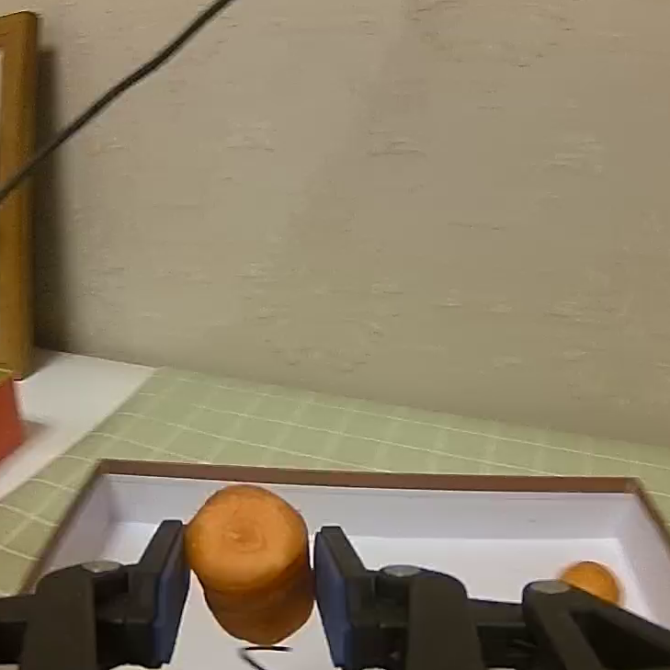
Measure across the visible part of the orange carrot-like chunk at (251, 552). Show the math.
True size ≈ 3.9 cm
Opposite edges: (222, 488), (289, 636)
Size in the image = √((289 - 222)² + (636 - 488)²) = 162 px
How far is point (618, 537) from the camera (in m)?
0.38
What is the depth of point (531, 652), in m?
0.09
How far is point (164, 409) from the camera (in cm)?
56.1
